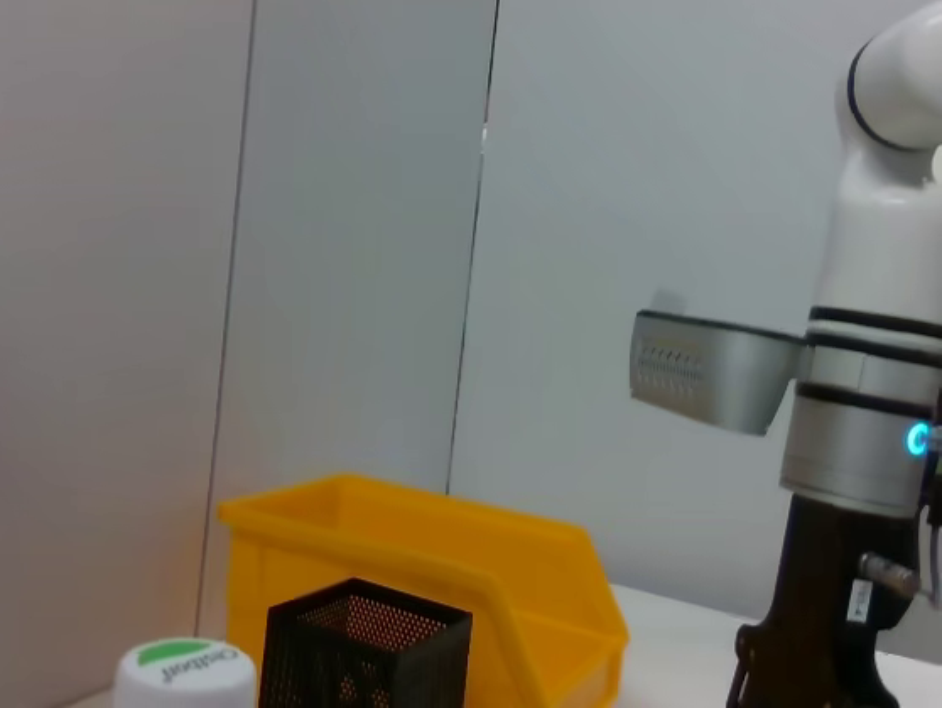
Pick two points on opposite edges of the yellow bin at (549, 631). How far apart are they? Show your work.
Physical span ≈ 24.6 cm
Edge pixels: (231, 555), (627, 635)
Span in the image = sqrt((627 - 231)^2 + (635 - 555)^2) = 404 px
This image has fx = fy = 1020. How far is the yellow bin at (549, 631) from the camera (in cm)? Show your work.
Distance = focal length * physical span / span in the image = 1020 * 24.6 / 404 = 62.1 cm
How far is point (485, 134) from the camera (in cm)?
105.0
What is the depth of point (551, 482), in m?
1.028
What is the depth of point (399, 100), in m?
0.873
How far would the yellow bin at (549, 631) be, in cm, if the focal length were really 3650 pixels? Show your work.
Distance = focal length * physical span / span in the image = 3650 * 24.6 / 404 = 222.3 cm
